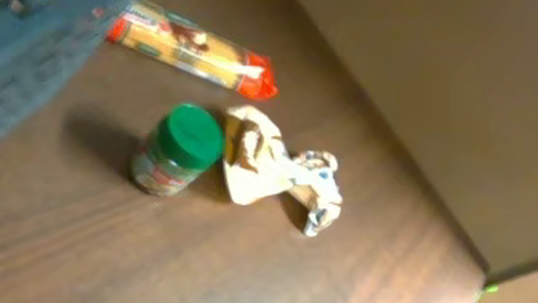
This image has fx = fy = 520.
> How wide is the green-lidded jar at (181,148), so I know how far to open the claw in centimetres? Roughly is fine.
6 centimetres.
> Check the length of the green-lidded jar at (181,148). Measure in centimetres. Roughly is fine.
10 centimetres.
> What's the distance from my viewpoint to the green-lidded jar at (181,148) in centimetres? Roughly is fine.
50 centimetres.
